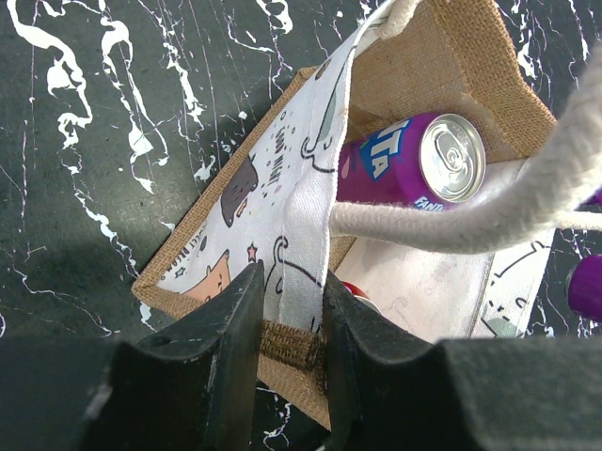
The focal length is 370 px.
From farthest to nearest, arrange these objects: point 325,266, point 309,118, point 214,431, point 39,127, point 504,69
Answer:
1. point 39,127
2. point 504,69
3. point 309,118
4. point 325,266
5. point 214,431

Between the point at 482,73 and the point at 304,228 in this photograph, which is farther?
the point at 482,73

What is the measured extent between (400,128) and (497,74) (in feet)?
0.187

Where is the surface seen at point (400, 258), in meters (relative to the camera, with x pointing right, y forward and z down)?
(0.077, 0.267, 0.022)

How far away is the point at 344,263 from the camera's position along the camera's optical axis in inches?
12.17

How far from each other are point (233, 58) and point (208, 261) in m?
0.166

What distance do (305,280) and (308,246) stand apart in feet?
0.039

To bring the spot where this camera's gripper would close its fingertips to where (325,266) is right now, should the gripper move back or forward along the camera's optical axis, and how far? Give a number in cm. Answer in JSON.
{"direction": "back", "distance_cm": 2.7}

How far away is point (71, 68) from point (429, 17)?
0.223 meters

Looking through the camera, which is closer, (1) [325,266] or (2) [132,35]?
(1) [325,266]

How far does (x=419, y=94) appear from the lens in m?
0.236

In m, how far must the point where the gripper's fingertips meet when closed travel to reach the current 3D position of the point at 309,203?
0.034

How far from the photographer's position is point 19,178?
0.743ft

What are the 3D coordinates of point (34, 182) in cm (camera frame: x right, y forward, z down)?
(-16.4, 23.0, -2.9)

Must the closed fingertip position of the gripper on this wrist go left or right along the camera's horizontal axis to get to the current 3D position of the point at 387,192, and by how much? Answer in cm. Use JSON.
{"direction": "right", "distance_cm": 6.1}

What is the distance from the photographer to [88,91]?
0.799ft

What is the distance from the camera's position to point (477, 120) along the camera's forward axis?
0.736ft

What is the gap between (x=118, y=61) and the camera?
0.825ft

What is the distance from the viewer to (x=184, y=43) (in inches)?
10.63

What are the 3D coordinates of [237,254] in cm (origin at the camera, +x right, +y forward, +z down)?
(-2.8, 18.0, 1.3)

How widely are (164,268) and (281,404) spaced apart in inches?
5.66

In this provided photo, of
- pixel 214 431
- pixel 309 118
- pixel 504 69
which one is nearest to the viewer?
pixel 214 431

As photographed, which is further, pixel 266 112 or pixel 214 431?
pixel 266 112

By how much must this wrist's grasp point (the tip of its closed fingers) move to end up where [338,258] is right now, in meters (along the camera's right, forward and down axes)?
(0.039, 0.163, 0.007)

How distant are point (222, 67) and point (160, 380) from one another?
28.0cm

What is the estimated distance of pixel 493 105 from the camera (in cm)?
20.9

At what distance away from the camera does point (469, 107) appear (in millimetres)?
219
